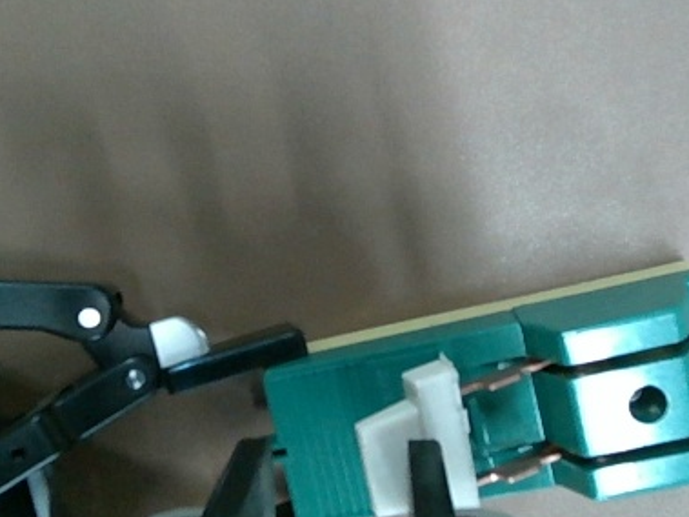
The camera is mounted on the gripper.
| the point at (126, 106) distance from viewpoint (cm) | 21 |
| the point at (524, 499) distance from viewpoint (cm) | 21 |
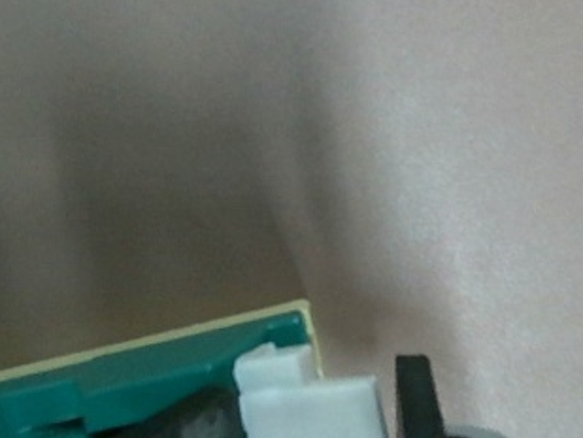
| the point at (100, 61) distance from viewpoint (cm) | 20 |
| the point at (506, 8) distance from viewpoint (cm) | 19 |
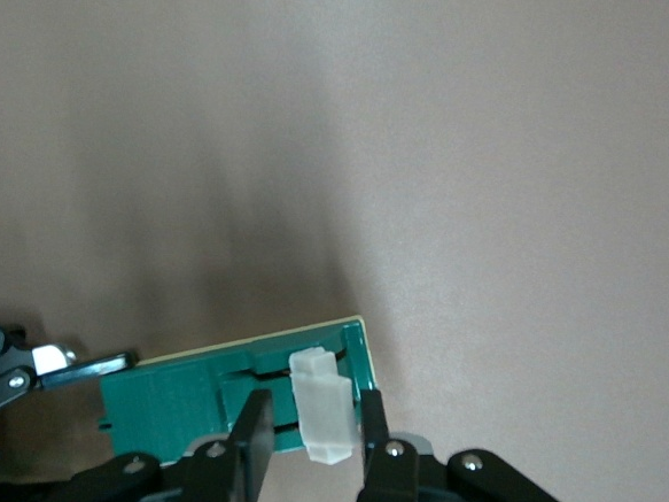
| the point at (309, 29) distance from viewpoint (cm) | 23 |
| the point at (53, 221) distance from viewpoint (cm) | 23 |
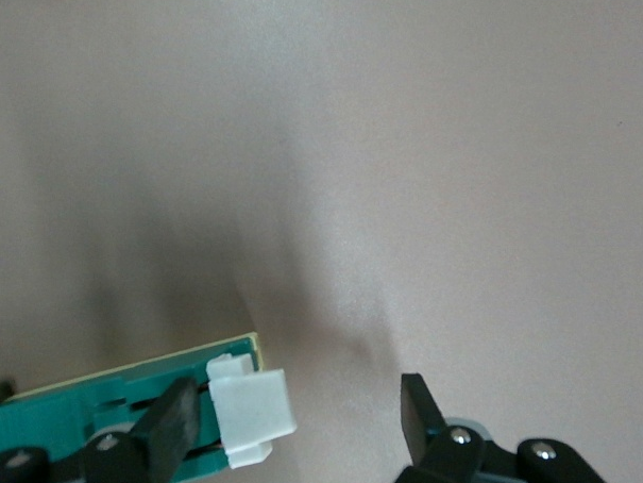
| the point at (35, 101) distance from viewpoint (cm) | 20 |
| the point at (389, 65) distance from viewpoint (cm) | 22 |
